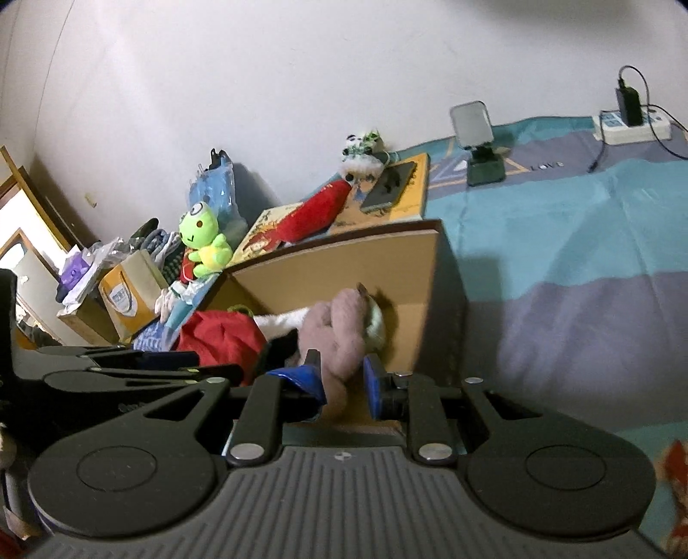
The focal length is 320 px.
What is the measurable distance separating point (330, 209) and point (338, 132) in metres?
0.206

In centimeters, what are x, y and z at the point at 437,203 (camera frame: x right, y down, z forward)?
(15.2, -12.8, 49.7)

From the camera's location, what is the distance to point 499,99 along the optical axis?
0.490 meters

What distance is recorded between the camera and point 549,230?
0.327m

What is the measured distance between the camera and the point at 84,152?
0.976 m

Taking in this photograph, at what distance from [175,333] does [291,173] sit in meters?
0.489

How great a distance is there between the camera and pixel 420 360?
0.183 metres

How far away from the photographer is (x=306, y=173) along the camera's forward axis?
2.549 feet

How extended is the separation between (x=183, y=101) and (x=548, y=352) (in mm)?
958

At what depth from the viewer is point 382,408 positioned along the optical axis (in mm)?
98

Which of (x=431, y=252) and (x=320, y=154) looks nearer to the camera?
(x=431, y=252)

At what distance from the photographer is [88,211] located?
4.312ft

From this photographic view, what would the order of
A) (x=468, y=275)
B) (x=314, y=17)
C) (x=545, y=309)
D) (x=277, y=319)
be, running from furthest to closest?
1. (x=314, y=17)
2. (x=277, y=319)
3. (x=468, y=275)
4. (x=545, y=309)

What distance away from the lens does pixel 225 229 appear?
0.747 m

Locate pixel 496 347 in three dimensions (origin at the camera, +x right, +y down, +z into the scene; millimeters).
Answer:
(140, 61, 268)

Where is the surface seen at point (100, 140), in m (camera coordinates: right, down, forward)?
(-0.964, -0.555, 0.894)

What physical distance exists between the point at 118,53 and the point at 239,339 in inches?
39.40

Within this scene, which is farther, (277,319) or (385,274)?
(277,319)

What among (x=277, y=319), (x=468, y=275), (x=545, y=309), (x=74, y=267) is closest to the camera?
(x=545, y=309)

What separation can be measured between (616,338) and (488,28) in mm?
534

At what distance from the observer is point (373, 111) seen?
60.6 cm

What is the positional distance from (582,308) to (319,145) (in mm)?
645

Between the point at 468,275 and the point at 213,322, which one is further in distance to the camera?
the point at 468,275
